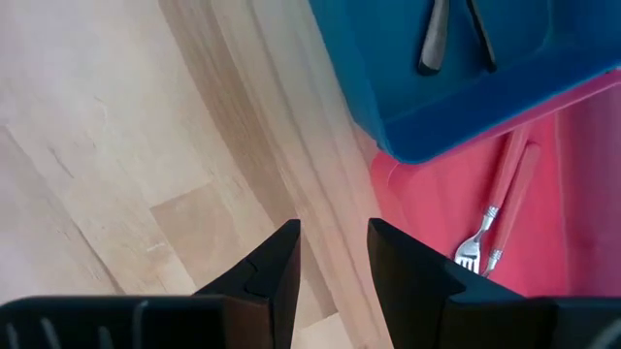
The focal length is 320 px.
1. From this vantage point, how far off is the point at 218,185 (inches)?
Roughly 8.7 inches
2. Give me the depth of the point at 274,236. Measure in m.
Roughly 0.089 meters
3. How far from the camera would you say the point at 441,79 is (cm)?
Roughly 23.3 centimeters
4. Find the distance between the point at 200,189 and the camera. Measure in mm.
Roughly 218 millimeters
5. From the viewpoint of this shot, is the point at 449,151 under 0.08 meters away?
No
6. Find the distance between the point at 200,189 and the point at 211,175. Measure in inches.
Roughly 0.5 inches
